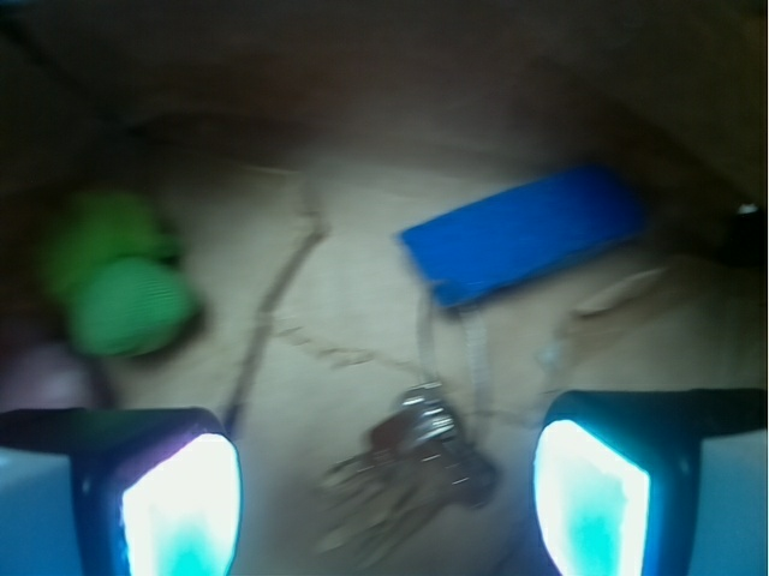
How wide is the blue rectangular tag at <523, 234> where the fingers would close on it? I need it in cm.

approximately 2.8 centimetres

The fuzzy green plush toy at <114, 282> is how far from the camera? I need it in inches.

approximately 4.9 inches

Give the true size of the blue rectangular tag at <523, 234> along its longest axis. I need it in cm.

approximately 7.0 centimetres

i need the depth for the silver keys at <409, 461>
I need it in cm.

approximately 12.8 centimetres

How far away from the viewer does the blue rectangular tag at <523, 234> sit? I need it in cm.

approximately 12.0 centimetres

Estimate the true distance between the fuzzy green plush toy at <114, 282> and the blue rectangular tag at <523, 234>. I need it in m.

approximately 0.130 metres

